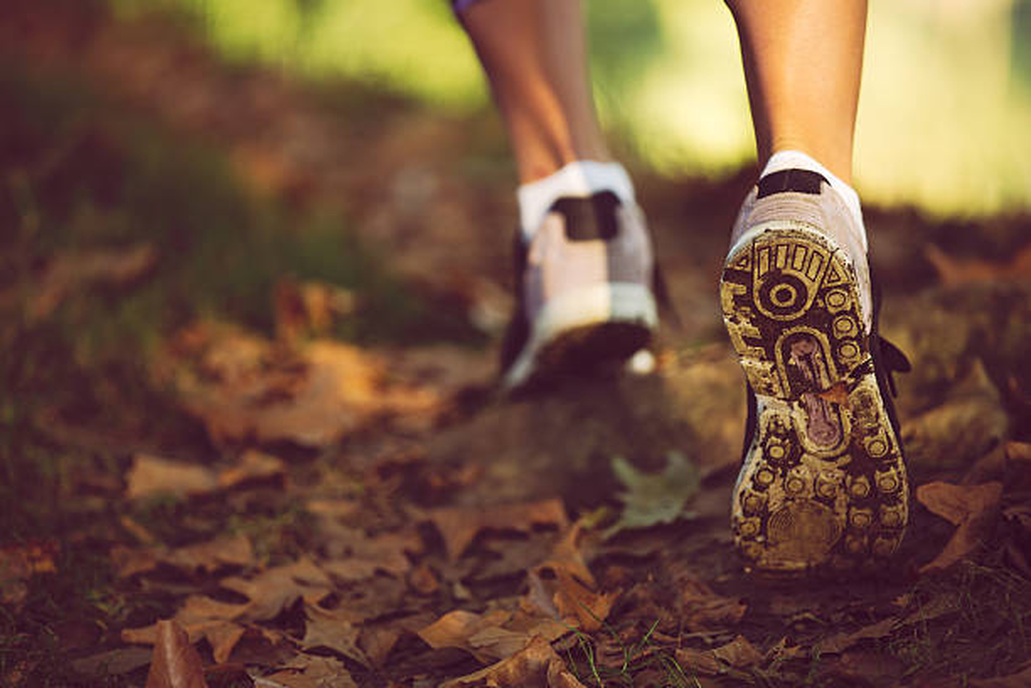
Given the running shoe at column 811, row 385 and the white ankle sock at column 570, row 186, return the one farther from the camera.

white ankle sock

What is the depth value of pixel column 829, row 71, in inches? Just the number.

32

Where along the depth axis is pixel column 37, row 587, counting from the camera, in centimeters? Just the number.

89

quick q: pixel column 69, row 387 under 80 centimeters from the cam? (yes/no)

no

